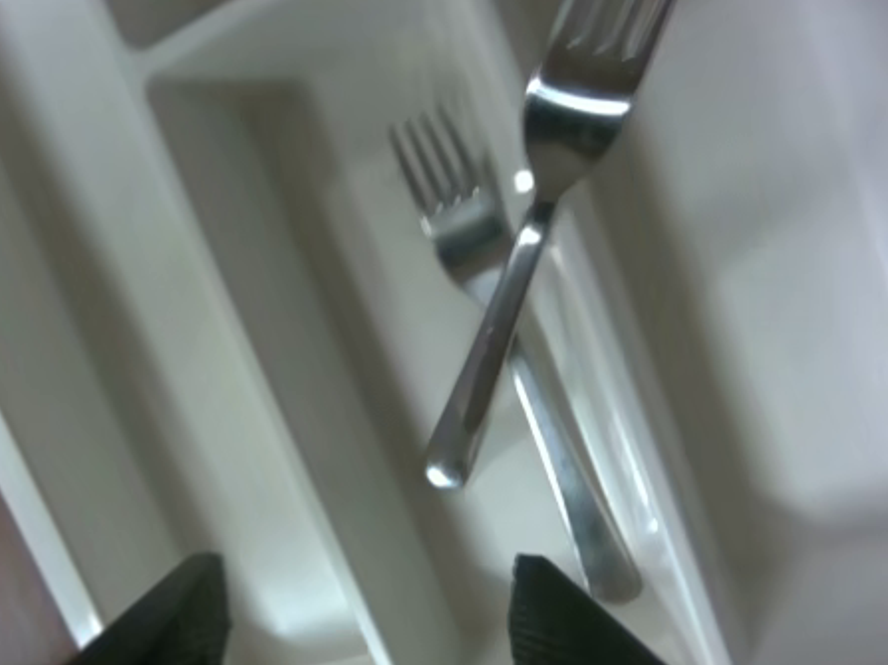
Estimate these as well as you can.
**The fork at (467, 229): nearer than 20 inches to the end effector's fingertips?
A. Yes
B. No**
A

